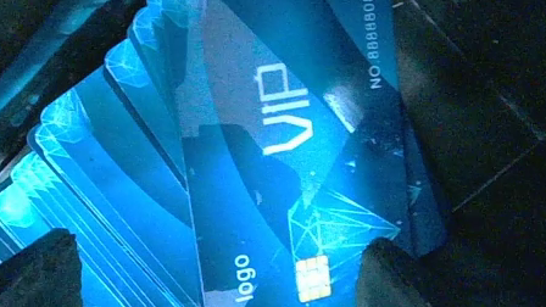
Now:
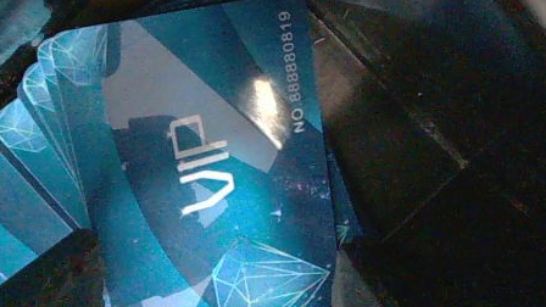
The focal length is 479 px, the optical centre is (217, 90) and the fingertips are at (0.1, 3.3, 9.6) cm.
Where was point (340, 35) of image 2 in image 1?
[419, 0]
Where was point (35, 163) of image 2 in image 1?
[138, 97]
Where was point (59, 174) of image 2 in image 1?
[157, 109]
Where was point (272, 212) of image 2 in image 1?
[346, 162]
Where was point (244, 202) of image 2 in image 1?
[321, 149]
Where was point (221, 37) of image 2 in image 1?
out of view
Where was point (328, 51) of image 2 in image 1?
[405, 16]
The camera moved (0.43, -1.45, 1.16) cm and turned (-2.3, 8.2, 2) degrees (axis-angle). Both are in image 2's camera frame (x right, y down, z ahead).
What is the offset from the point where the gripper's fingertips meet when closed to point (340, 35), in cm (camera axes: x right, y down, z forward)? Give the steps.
In image 1: (419, 0)
Lens distortion: small
Corrected for the turn = (419, 0) rotated by (2.3, -8.2, -2) degrees = (340, -21)
Parallax in y = -21 - 35 = -56 px
Pixels from centre = -21 - 90 = -111 px
Depth = (focal length * move down - pixels from centre * move ahead) / parallax = (479 * (-1.45) - (-111) * 1.16) / (-56) = (-694.55 - (-128.76)) / (-56) = -565.79 / (-56) = 10.1 cm
Right of the camera = (x - centre x) * depth / focal length = (340 - 217) * 10.1 / 479 = 2.6 cm
Down from the camera = (y - centre y) * depth / focal length = (35 - 90) * 10.1 / 479 = -1.2 cm
From the fingertips = (right, down, depth) - fingertips = (2.6, -1.2, 10.1) - (0.1, 3.3, 9.6) = (2.5, -4.5, 0.5) cm
If I closed now, would that point be between the fingertips? no
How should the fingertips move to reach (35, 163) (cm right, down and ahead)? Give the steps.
In image 1: (138, 97)
Lens distortion: small
Corrected for the turn = (138, 97) rotated by (2.3, -8.2, -2) degrees = (65, 82)
Parallax in y = 82 - 163 = -81 px
Pixels from centre = 82 - 90 = -8 px
Depth = (focal length * move down - pixels from centre * move ahead) / parallax = (479 * (-1.45) - (-8) * 1.16) / (-81) = (-694.55 - (-9.28)) / (-81) = -685.27 / (-81) = 8.5 cm
Right of the camera = (x - centre x) * depth / focal length = (35 - 217) * 8.5 / 479 = -3.2 cm
Down from the camera = (y - centre y) * depth / focal length = (163 - 90) * 8.5 / 479 = 1.3 cm
From the fingertips = (right, down, depth) - fingertips = (-3.2, 1.3, 8.5) - (0.1, 3.3, 9.6) = (-3.3, -2.0, -1.1) cm
If I closed now, would that point be between the fingertips? no
